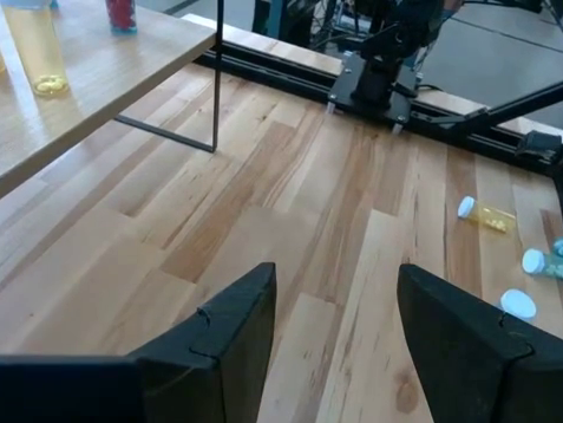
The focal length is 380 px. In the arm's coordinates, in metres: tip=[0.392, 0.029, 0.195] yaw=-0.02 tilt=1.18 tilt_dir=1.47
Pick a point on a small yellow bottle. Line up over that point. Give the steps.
Small yellow bottle: at (491, 217)
Where the gripper would land: below the image
Gap right in the image: about 0.251 m
Gap up in the image: about 0.271 m
Image right, in the arm's axes = (cos(yaw), sin(yaw)) = (cos(-0.02), sin(-0.02)) = (1.000, -0.020)
Image up, in the arm's axes = (-sin(yaw), cos(yaw)) = (0.020, 1.000)
Move = gap right * image right + gap up * image up = 0.251 * (1.000, -0.020) + 0.271 * (0.020, 1.000) = (0.256, 0.266) m
Goal = tip + move = (0.392, 0.029) + (0.256, 0.266) = (0.648, 0.295) m
Distance to move = sqrt(0.256^2 + 0.266^2) = 0.369 m
Lined up already (within 0.02 m)? 0.369 >= 0.02, so no
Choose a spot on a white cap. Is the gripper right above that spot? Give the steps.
White cap: at (517, 305)
Where the gripper would land: below the image
Gap right in the image: about 0.188 m
Gap up in the image: about 0.109 m
Image right, in the arm's axes = (cos(yaw), sin(yaw)) = (cos(-0.02), sin(-0.02)) = (1.000, -0.020)
Image up, in the arm's axes = (-sin(yaw), cos(yaw)) = (0.020, 1.000)
Move = gap right * image right + gap up * image up = 0.188 * (1.000, -0.020) + 0.109 * (0.020, 1.000) = (0.190, 0.105) m
Goal = tip + move = (0.392, 0.029) + (0.190, 0.105) = (0.582, 0.134) m
Distance to move = sqrt(0.190^2 + 0.105^2) = 0.217 m
Lined up (within 0.02 m)? 0.217 >= 0.02, so no
